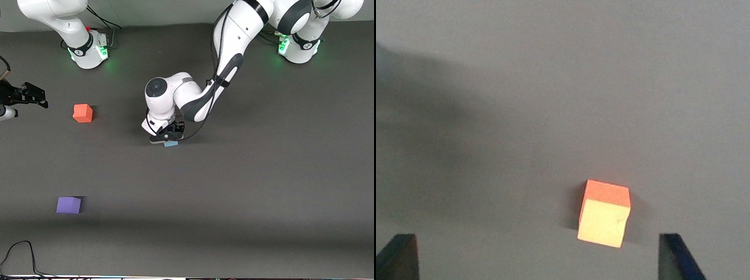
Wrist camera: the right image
**Question:** How far away does the orange block at (604, 213) sit from the point where this was shot in centimetres? No need to be exact. Number only.
**Answer:** 54

**Question:** How much jaw opening does the orange block at (604, 213) require in centimetres? No need to be exact. Number only.
**Answer:** 6

